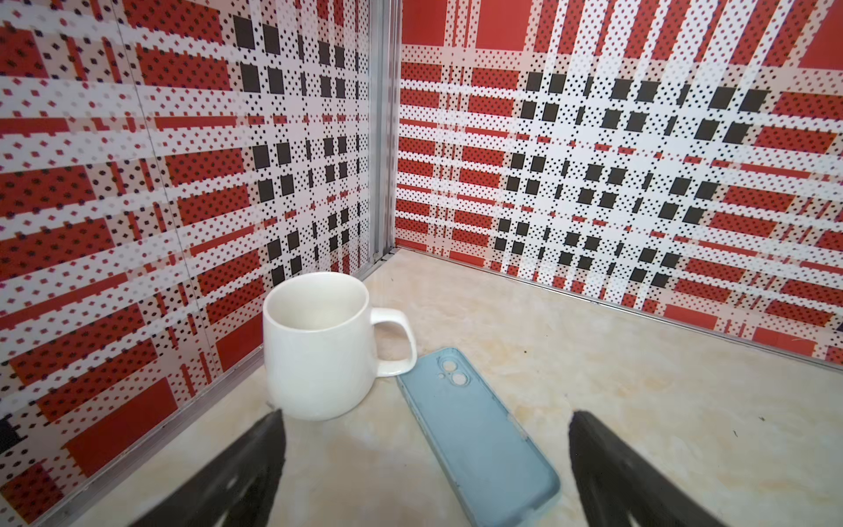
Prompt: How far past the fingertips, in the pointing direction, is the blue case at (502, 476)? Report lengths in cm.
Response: 7.0 cm

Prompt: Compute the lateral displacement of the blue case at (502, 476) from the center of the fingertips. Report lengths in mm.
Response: right: 57 mm

